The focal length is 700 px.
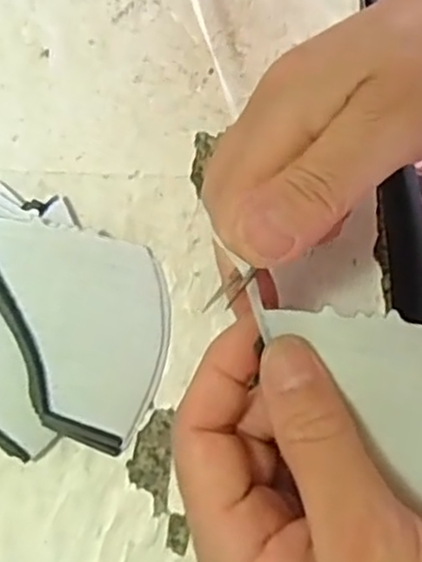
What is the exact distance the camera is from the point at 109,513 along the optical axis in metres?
0.285

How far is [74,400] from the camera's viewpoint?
0.277 meters

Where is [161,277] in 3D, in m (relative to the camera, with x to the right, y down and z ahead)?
(-0.021, -0.003, 0.296)

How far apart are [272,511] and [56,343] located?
10.3 centimetres

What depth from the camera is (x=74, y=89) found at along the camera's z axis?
304 millimetres

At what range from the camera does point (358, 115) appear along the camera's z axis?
197mm

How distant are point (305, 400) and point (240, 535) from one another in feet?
0.133

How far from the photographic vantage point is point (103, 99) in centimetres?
30.3

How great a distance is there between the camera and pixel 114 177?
299 millimetres

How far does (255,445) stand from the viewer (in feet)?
0.785

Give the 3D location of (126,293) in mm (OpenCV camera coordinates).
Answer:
(-34, 4, 288)

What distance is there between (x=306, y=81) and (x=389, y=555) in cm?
12.9

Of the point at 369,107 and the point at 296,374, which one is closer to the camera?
the point at 369,107

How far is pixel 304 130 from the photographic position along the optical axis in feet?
0.687

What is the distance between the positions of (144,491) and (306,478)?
92mm

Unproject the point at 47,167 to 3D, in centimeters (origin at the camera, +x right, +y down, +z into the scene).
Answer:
(-7.1, -5.0, 29.8)

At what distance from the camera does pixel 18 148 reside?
0.981ft

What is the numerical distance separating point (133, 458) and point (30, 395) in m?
0.047
